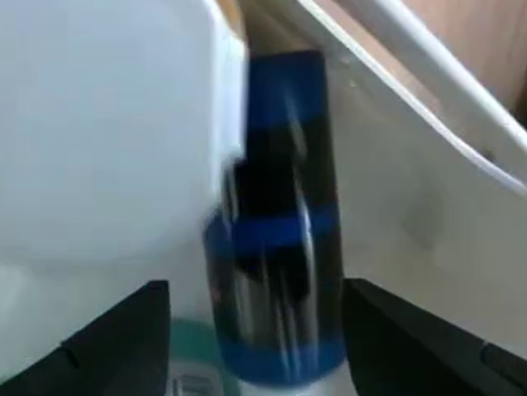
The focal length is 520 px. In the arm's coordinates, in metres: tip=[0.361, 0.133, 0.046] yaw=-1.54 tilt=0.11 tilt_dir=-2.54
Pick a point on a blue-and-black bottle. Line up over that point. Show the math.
Blue-and-black bottle: at (269, 302)
Going straight down, the gripper lands at: (264, 286)
Gap right in the image: about 0.001 m
Gap up in the image: about -0.004 m
Image right, in the arm's axes = (cos(yaw), sin(yaw)) = (cos(-1.54), sin(-1.54)) = (0.031, -1.000)
Image up, in the arm's axes = (-sin(yaw), cos(yaw)) = (1.000, 0.031)
Move = gap right * image right + gap up * image up = 0.001 * (0.031, -1.000) + (-0.004) * (1.000, 0.031) = (-0.004, -0.001) m
Goal = tip + move = (0.361, 0.133) + (-0.004, -0.001) = (0.357, 0.132) m
Length of the move = sqrt((-0.004)^2 + (-0.001)^2) = 0.004 m
Lined up before the move (within 0.02 m)? 0.004 < 0.02, so yes
